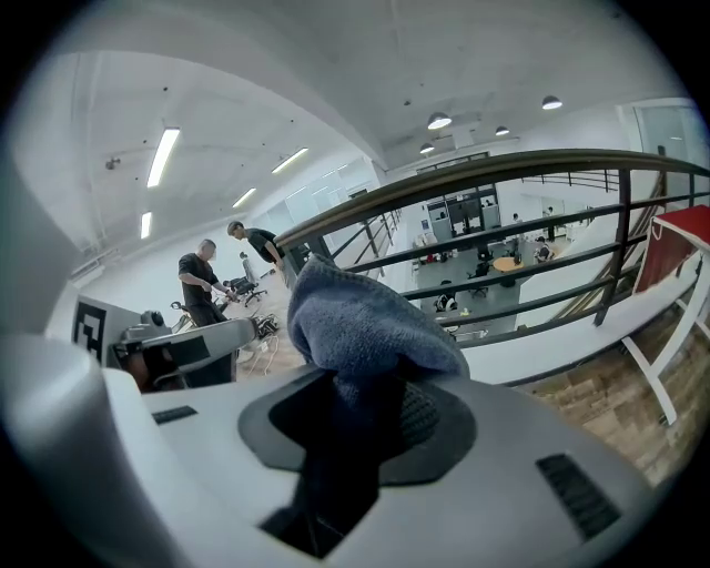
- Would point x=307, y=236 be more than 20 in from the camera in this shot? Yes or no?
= yes
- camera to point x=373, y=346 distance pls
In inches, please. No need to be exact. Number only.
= 3
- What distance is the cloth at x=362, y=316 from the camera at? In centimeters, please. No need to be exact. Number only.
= 9
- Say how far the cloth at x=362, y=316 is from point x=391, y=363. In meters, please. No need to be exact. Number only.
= 0.03
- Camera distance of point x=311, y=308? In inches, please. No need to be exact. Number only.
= 4
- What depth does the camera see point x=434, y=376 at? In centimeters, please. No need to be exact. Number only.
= 7
